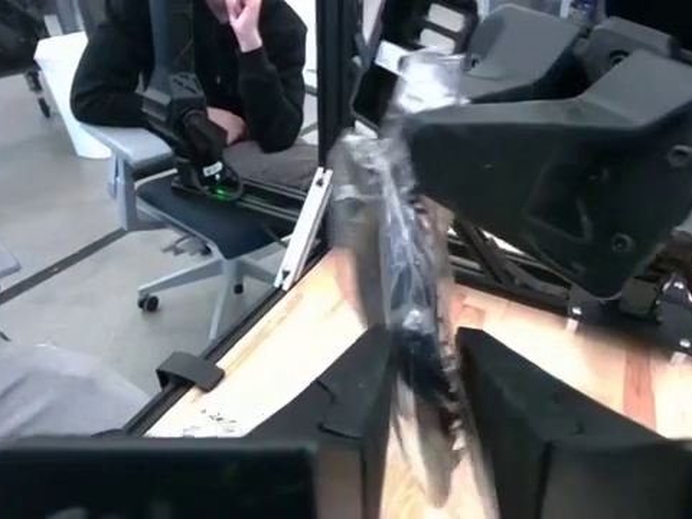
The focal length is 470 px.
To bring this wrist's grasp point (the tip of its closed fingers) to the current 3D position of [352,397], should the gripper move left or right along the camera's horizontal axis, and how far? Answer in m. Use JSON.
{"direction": "left", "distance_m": 0.017}

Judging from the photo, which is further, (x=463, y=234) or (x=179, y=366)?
(x=463, y=234)

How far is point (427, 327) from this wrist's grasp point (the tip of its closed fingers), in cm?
1.4

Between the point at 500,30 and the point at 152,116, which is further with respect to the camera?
the point at 152,116

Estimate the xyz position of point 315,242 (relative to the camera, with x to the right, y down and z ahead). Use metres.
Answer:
(-0.038, -0.021, 0.596)

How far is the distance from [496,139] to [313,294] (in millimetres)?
463

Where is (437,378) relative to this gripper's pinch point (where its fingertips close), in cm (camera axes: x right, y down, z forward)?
(0.1, 0.6, -1.3)

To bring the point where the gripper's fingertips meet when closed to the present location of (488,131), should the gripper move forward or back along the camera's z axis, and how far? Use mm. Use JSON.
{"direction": "back", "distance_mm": 19}

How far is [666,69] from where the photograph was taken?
103 millimetres

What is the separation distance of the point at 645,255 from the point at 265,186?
0.635 m

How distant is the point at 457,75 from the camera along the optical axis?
104 mm

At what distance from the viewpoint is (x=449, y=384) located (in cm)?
9.5

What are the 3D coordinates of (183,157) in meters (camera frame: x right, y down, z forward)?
(-0.231, -0.146, 0.689)

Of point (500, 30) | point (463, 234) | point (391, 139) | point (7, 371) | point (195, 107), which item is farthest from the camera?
point (7, 371)

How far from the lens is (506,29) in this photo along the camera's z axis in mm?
127

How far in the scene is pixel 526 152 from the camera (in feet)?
0.308

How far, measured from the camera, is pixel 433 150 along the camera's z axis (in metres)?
0.088

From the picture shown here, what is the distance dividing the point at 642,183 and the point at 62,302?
2.047m

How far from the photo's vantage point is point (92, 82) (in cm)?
108.3

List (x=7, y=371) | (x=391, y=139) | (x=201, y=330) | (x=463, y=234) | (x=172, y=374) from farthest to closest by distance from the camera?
1. (x=201, y=330)
2. (x=7, y=371)
3. (x=463, y=234)
4. (x=172, y=374)
5. (x=391, y=139)

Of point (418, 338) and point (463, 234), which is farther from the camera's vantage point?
point (463, 234)

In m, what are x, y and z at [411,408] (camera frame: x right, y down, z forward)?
(0.014, 0.032, 0.098)

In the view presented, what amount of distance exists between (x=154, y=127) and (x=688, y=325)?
708 millimetres

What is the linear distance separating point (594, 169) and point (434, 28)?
9.2cm

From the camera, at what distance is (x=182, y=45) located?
66.1cm

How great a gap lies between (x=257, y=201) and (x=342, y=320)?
27.1 cm

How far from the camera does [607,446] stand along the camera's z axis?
54mm
